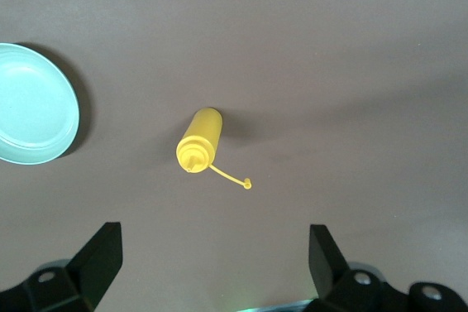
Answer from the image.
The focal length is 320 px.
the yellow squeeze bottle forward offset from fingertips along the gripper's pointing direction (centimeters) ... 23.1
